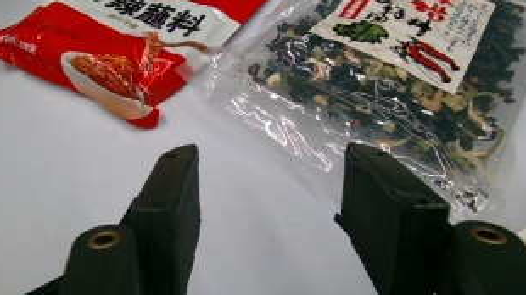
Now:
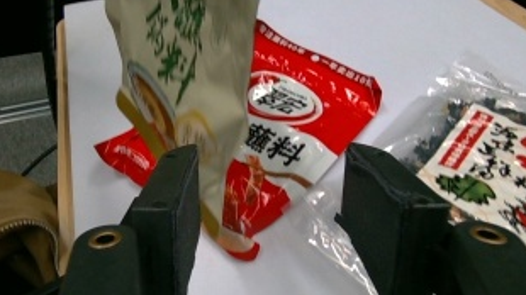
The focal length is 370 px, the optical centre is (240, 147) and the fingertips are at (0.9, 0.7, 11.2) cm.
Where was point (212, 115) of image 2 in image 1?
out of view
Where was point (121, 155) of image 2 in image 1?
[6, 44]
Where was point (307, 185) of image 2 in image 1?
[207, 50]
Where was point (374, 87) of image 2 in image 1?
out of view
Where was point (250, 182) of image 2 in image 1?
[145, 51]
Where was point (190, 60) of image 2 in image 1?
out of view
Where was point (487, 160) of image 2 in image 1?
[384, 7]
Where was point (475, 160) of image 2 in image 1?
[372, 8]
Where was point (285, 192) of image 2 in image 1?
[184, 58]
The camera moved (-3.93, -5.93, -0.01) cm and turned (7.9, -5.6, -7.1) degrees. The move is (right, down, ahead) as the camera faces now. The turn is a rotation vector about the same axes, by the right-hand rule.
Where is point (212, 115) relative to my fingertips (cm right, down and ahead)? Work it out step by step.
Same point in image 1: out of view, so can't triangulate
Estimated depth ≈ 15.5 cm
Right of the camera = (x - centre x) * depth / focal length = (212 - 240) * 15.5 / 370 = -1.2 cm
Down from the camera = (y - centre y) * depth / focal length = (115 - 147) * 15.5 / 370 = -1.3 cm
From the fingertips = (right, down, depth) - fingertips = (-1.2, -1.3, 15.5) - (0.9, 0.7, 11.2) = (-2.1, -2.0, 4.3) cm
Between the fingers? no
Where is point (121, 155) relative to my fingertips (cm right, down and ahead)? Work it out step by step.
Same point in image 1: (6, 44)
Lens distortion: small
Without the rotation = (6, 44) rotated by (-7.9, 5.6, 7.1) degrees = (70, 78)
Disparity in y = 78 - 155 = -77 px
Pixels from centre = 78 - 147 = -69 px
Depth = (focal length * move down - pixels from centre * move ahead) / disparity = (370 * (-5.93) - (-69) * (-0.01)) / (-77) = (-2194.1 - 0.69) / (-77) = -2194.79 / (-77) = 28.5 cm
Right of the camera = (x - centre x) * depth / focal length = (121 - 240) * 28.5 / 370 = -9.2 cm
Down from the camera = (y - centre y) * depth / focal length = (155 - 147) * 28.5 / 370 = 0.6 cm
From the fingertips = (right, down, depth) - fingertips = (-9.2, 0.6, 28.5) - (0.9, 0.7, 11.2) = (-10.1, -0.1, 17.3) cm
Between the fingers? no
